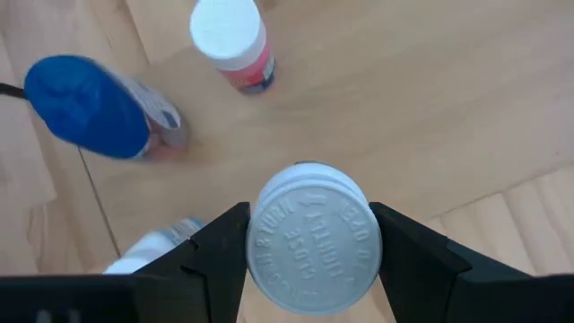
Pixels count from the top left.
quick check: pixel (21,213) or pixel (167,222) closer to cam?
pixel (167,222)
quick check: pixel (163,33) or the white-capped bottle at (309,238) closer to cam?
the white-capped bottle at (309,238)
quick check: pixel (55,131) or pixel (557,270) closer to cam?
pixel (55,131)
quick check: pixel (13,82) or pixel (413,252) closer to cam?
pixel (413,252)
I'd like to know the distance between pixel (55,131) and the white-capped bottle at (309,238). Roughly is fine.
142 millimeters
